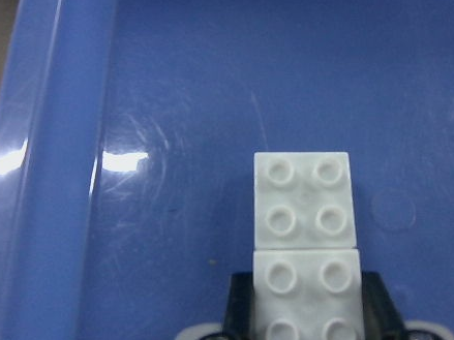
1. Should the arm shift up or down, in the image from its camera, to be aimed at the blue tray located at <61, 87>?
up
2. distance left right from fingers to the blue tray located at <61, 87>? Use mm. Leave out the unit. Count left as positive.
+86
3. In the approach direction, what's the distance between the fingertips and the blue tray located at <61, 87>? Use mm. Leave out the unit.
19
